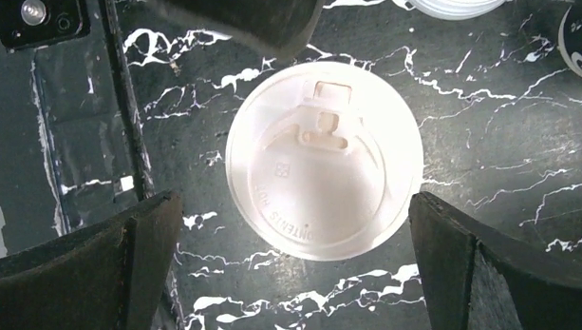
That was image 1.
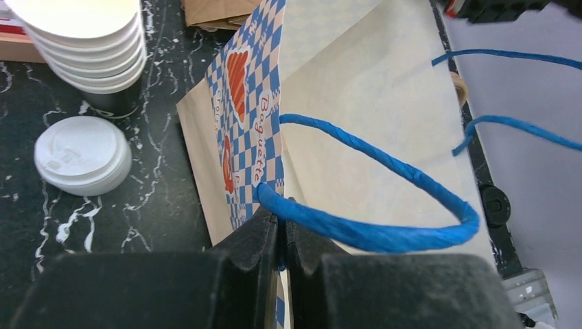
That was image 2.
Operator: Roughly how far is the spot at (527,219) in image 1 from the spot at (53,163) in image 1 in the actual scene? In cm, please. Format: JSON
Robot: {"result_cm": 35.5}
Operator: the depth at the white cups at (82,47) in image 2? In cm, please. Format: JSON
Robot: {"result_cm": 22.5}
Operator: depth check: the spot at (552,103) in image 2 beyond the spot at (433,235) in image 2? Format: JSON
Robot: {"result": true}
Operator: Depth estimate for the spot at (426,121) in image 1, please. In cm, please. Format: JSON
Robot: {"result_cm": 27.9}
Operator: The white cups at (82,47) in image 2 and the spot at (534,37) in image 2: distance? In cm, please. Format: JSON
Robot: {"result_cm": 74.1}
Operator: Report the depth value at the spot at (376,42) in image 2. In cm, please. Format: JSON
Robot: {"result_cm": 20.1}
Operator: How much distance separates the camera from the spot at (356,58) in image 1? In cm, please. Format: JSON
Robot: {"result_cm": 28.2}
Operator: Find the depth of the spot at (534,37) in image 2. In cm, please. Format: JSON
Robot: {"result_cm": 56.6}
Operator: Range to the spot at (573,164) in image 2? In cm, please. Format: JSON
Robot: {"result_cm": 52.3}
